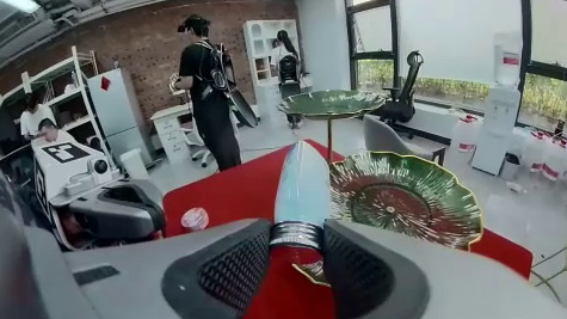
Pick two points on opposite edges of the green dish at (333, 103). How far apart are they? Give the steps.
Real span ≈ 16.4 cm
Edge pixels: (279, 104), (382, 104)
Apparent span = 382 - 279 = 103 px
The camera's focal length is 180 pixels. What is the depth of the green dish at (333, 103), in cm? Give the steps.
Distance = focal length · real span / apparent span = 180 · 16.4 / 103 = 28.7 cm
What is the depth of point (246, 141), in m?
2.871
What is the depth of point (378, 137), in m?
0.928
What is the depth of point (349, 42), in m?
3.112
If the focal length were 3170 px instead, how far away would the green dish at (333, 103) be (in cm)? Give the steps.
Distance = focal length · real span / apparent span = 3170 · 16.4 / 103 = 504.7 cm
